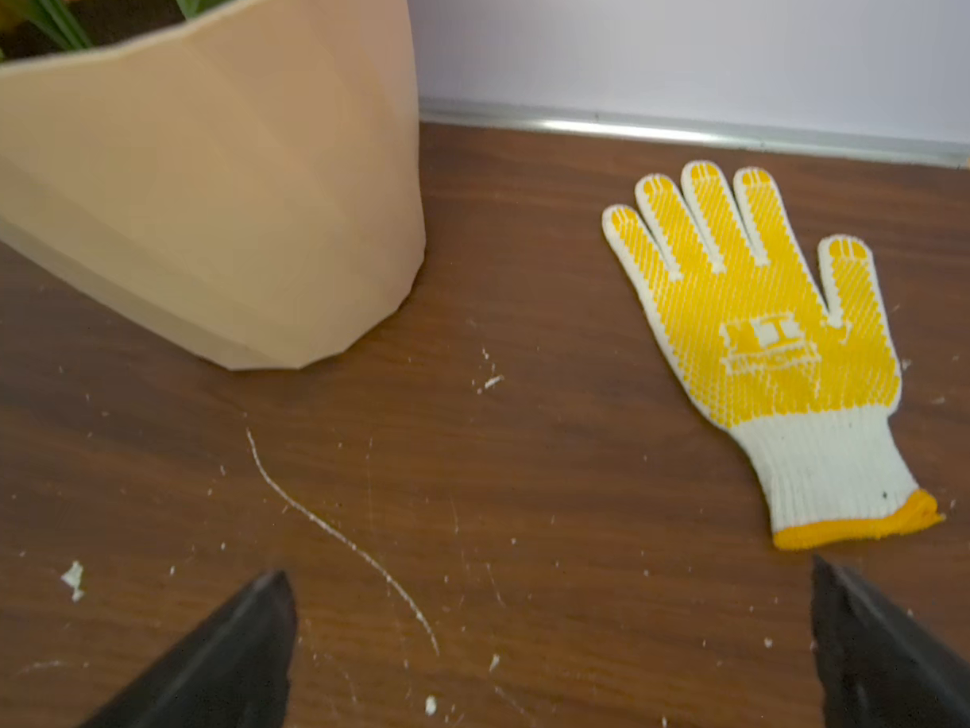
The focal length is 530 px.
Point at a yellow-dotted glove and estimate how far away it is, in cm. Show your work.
Location: (785, 364)
Endpoints: (697, 162), (882, 536)
Size in pixels = √((882 − 697)² + (536 − 162)²) = 417 px
Physical size ≈ 22.5 cm
Depth = focal length × physical size / size in pixels = 530 × 22.5 / 417 = 28.6 cm
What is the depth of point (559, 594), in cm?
22.9
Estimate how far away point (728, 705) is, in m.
0.21
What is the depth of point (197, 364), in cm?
29.0
